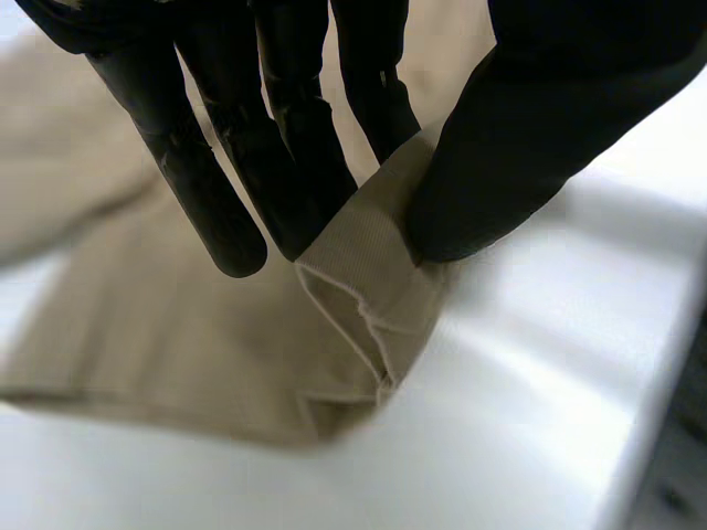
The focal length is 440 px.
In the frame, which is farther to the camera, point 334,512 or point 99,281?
point 99,281

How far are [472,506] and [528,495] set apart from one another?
0.026m

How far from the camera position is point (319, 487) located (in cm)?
21.0

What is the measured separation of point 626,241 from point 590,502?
0.136 meters

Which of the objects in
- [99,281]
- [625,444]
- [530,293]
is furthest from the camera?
[99,281]

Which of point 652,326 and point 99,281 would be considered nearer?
point 652,326

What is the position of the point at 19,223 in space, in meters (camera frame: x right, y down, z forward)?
(-0.231, -0.031, 0.295)

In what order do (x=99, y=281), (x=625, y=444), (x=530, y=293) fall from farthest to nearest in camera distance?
(x=99, y=281), (x=530, y=293), (x=625, y=444)

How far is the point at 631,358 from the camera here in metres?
0.215

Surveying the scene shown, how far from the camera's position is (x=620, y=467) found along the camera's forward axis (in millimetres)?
198

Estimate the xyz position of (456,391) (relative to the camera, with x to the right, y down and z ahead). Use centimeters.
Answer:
(5.2, 6.2, 21.9)

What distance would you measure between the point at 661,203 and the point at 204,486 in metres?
0.289

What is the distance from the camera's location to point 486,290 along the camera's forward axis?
0.236 metres

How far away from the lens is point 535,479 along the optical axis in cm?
19.9

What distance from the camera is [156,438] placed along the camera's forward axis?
0.229 m

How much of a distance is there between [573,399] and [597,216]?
0.339 feet

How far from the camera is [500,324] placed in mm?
229

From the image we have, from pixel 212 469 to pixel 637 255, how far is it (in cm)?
25.2

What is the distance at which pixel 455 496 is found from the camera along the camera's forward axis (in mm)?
200

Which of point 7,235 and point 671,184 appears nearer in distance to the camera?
point 671,184

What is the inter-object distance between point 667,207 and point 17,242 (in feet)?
1.333

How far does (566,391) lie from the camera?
8.38 inches

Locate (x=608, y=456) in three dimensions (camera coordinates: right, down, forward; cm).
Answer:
(11.8, 8.8, 20.0)
